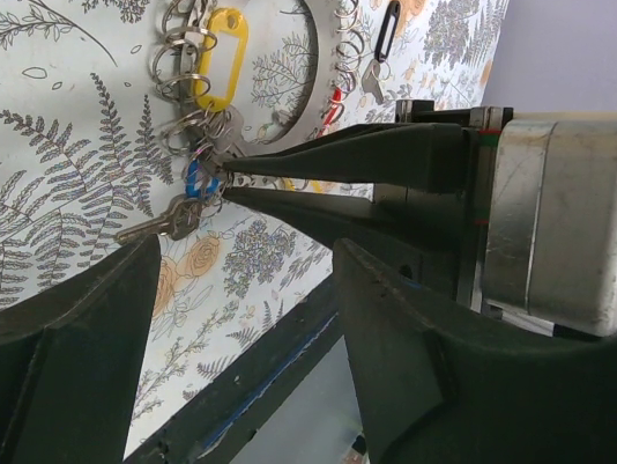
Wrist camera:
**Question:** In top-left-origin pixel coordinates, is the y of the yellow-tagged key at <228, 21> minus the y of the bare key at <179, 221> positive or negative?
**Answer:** Negative

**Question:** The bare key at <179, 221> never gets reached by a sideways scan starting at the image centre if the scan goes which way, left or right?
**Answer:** Right

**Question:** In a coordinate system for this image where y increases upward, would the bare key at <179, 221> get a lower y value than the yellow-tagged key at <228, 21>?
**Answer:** Yes

